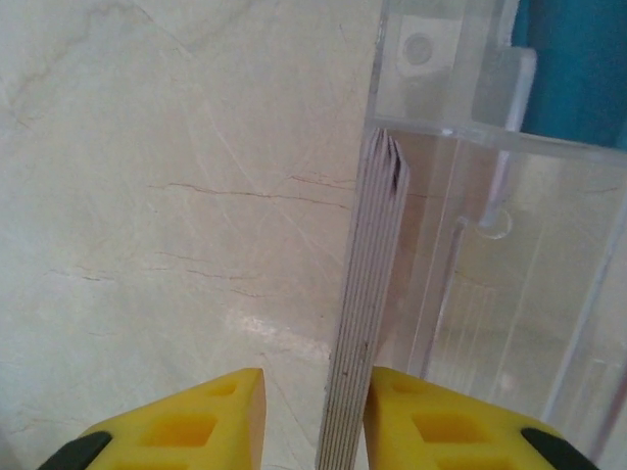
Between the surface at x=363, y=124 and the surface at x=18, y=379, the lens is nearest to the surface at x=363, y=124.
The surface at x=122, y=69 is at a depth of 133 millimetres.
The vector from the surface at x=122, y=69 to the surface at x=363, y=124 has a length of 84 millimetres.
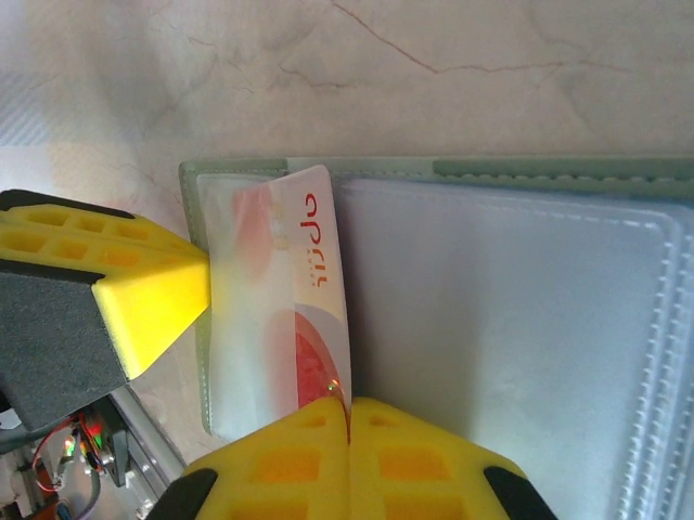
Between the surface at x=457, y=319 and the surface at x=195, y=75, the lens is nearest to the surface at x=457, y=319.
The surface at x=569, y=295 is at a depth of 65 millimetres.
The vector from the surface at x=406, y=134 to the surface at x=529, y=366 has a length of 48 millimetres.
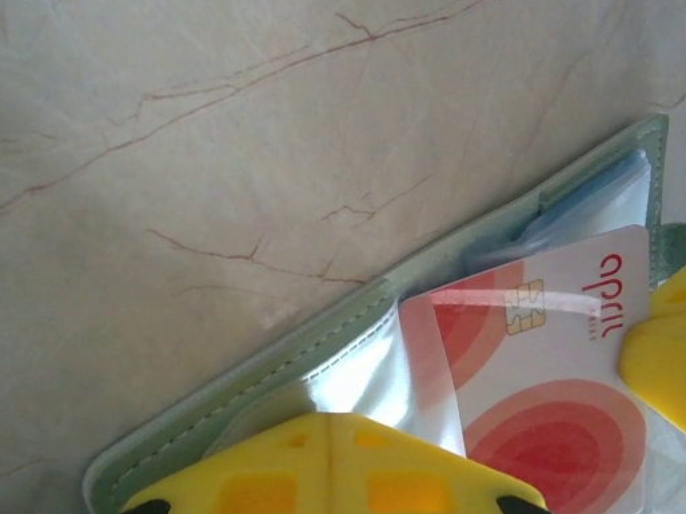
Between the surface at x=427, y=346 and the surface at x=76, y=450, the lens is nearest to the surface at x=76, y=450.
The surface at x=621, y=319 is at a depth of 114 millimetres.
The vector from the surface at x=76, y=450 to the surface at x=151, y=204 has a length of 35 millimetres.
